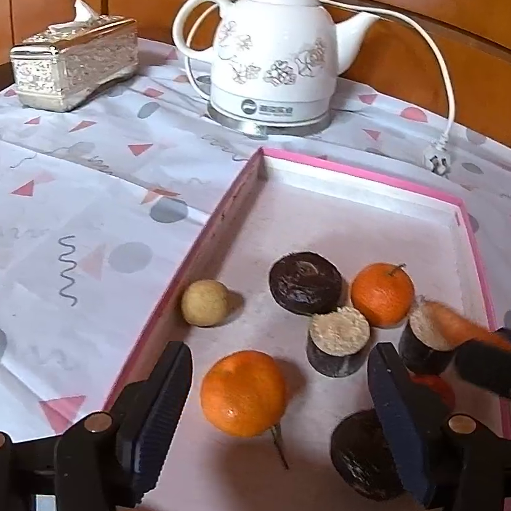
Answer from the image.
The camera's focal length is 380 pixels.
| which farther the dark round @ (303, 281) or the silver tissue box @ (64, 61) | silver tissue box |
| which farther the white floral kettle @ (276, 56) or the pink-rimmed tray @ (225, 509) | white floral kettle |
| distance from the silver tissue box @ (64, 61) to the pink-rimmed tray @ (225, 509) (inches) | 19 |
